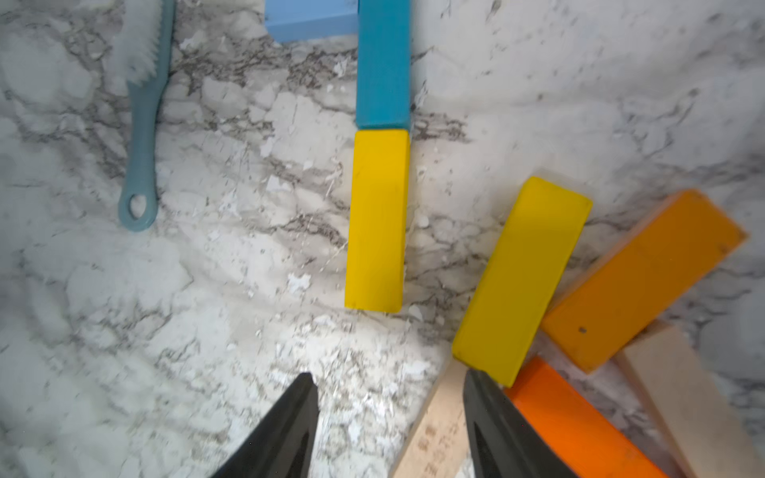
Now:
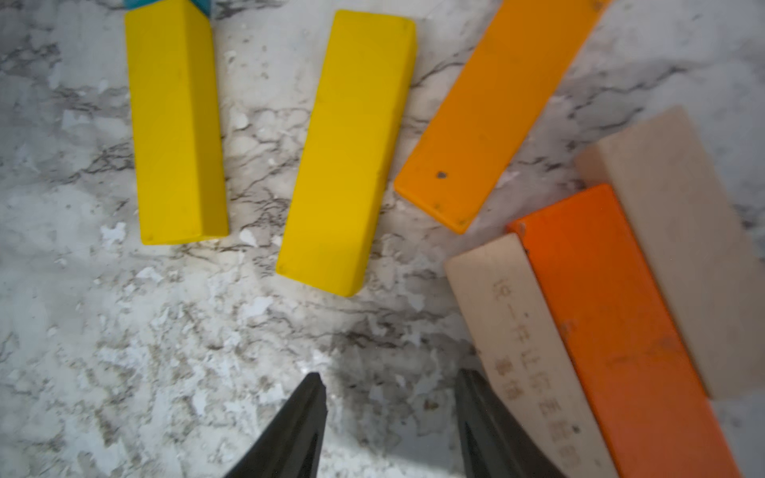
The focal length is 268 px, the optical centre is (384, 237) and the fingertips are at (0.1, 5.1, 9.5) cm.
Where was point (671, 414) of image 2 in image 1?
out of view
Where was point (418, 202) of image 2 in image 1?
[560, 343]
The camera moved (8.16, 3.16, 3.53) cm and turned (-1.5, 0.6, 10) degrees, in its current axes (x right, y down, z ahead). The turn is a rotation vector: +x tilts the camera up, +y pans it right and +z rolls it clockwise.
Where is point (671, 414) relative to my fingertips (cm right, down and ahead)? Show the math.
Same point in image 1: out of view, so can't triangulate
Depth ≈ 7.5 cm
Right of the camera ≈ 8.1 cm
Down from the camera ≈ 4.7 cm
From the fingertips = (right, down, depth) − fingertips = (8.1, 4.7, 7.5) − (0.1, 5.1, 9.5) = (8.0, -0.4, -2.0) cm
Is that point where the fingertips would close? no
